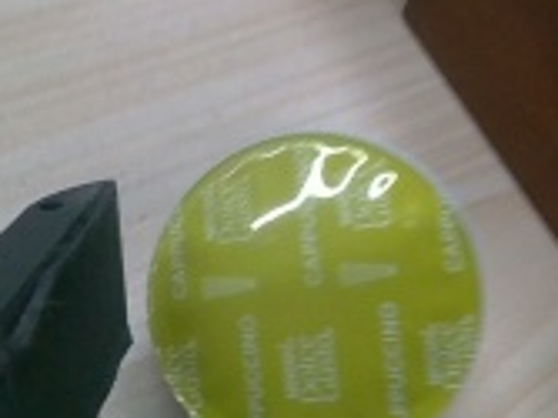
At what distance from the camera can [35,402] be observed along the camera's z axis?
0.071 meters

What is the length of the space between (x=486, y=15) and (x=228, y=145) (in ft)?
0.208

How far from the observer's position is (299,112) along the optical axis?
0.557ft

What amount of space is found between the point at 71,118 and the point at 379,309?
0.282ft

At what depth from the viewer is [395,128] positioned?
17.2cm

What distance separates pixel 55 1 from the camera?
0.560 ft

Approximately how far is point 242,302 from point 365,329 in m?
0.019

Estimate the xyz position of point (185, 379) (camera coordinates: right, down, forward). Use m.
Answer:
(-0.014, 0.025, 0.110)

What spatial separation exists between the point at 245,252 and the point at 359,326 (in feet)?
0.066

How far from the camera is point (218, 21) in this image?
176mm

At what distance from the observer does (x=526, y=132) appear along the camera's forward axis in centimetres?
15.9

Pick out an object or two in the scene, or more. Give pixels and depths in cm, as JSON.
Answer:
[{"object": "green capsule", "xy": [315, 295], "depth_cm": 10.9}]

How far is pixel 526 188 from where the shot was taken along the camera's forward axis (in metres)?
0.168

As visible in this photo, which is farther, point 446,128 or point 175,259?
point 446,128

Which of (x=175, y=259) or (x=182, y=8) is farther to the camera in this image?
(x=182, y=8)

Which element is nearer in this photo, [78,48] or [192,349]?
[192,349]

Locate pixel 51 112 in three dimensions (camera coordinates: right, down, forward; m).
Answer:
(-0.050, -0.021, 0.159)

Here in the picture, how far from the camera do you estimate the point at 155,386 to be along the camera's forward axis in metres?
0.140
